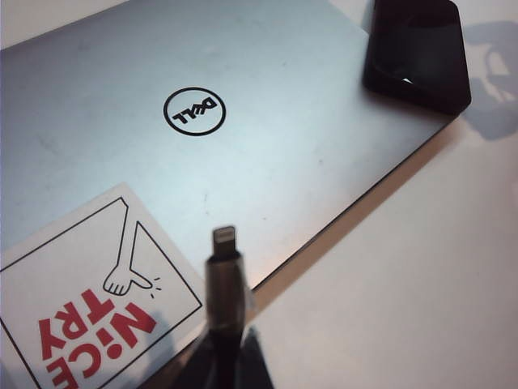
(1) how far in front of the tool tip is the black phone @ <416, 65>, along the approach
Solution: approximately 22.9 cm
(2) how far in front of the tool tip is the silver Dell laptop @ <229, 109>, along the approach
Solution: approximately 18.0 cm
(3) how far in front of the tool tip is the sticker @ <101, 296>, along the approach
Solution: approximately 7.1 cm
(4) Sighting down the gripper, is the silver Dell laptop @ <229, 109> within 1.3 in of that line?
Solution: yep
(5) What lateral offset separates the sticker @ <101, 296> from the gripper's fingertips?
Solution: left: 7.3 cm
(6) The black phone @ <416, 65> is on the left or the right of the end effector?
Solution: right
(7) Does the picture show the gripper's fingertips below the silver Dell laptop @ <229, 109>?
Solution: yep
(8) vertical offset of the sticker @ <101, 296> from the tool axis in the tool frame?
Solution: down: 5.3 cm
